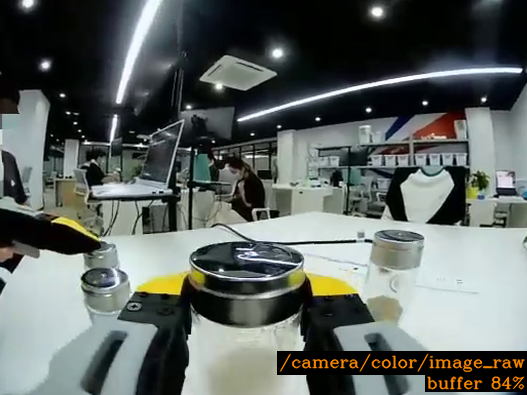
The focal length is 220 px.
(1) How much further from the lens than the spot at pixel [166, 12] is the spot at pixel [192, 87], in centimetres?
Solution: roughly 208 cm
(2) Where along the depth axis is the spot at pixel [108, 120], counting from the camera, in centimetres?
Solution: roughly 440 cm
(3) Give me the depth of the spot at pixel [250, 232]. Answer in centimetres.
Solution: roughly 68 cm
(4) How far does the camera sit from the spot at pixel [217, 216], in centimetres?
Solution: roughly 203 cm
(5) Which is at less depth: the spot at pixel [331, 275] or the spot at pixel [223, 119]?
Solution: the spot at pixel [331, 275]
